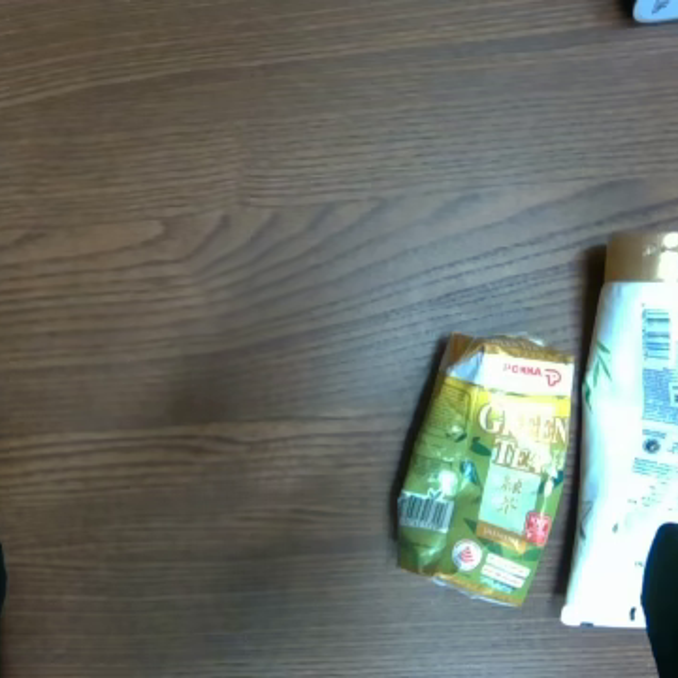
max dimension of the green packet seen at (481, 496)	13cm
